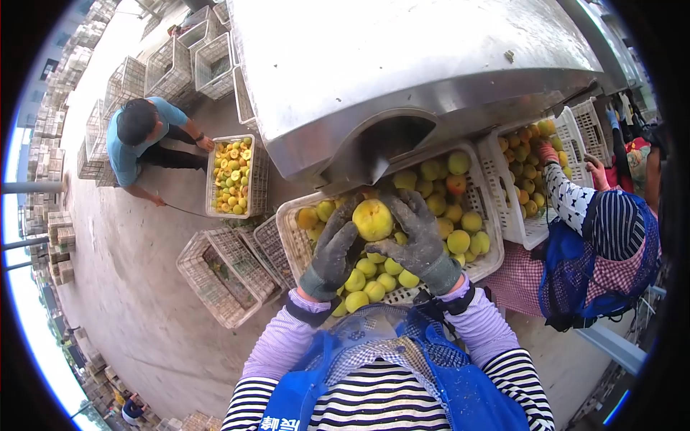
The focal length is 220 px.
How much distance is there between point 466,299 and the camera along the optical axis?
28.2 cm

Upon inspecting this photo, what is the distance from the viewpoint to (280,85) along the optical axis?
18.8 cm

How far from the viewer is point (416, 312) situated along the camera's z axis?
1.259 feet

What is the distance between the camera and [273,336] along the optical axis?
0.312 metres

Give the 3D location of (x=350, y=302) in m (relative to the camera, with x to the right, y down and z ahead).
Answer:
(0.028, 0.225, 0.525)

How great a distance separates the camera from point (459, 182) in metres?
0.534

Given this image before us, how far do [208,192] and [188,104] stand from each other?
3.421 ft

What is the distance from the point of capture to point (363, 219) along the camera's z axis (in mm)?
292

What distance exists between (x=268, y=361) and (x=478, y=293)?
0.367 metres

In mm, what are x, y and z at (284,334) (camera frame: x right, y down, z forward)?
(-91, 196, 311)

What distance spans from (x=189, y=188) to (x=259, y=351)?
1.727m

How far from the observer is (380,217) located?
28.8 cm

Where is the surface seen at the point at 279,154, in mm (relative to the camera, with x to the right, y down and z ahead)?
(-59, -58, 205)

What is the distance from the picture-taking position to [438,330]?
0.413 metres

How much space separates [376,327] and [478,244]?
13.90 inches

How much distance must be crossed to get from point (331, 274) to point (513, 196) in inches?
20.43

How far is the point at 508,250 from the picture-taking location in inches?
23.72
